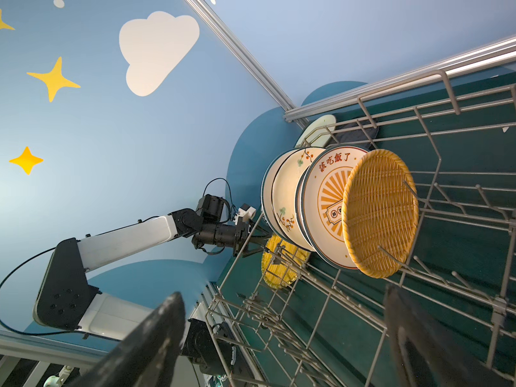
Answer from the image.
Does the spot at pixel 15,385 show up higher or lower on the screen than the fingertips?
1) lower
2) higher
1) lower
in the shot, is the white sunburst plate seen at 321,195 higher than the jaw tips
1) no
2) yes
2) yes
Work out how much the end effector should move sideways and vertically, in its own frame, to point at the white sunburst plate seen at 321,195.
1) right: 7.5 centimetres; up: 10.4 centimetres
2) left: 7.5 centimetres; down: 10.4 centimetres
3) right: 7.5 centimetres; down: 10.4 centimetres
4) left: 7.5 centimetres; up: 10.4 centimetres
3) right: 7.5 centimetres; down: 10.4 centimetres
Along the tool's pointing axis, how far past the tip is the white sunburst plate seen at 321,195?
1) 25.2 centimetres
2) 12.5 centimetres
1) 25.2 centimetres
